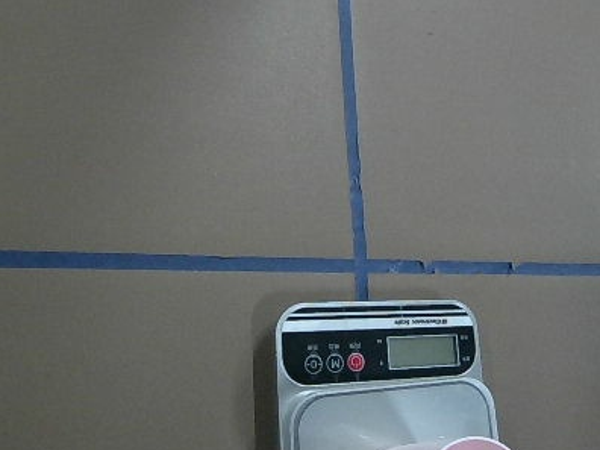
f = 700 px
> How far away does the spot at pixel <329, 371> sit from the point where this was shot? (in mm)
Looks like 447 mm.
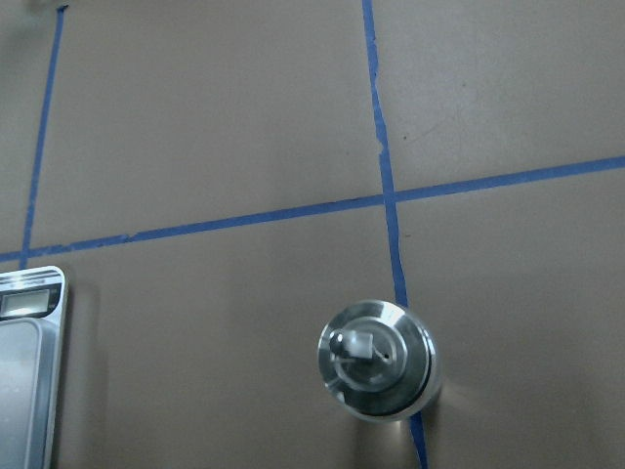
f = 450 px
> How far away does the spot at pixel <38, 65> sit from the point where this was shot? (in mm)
Looks like 570 mm.
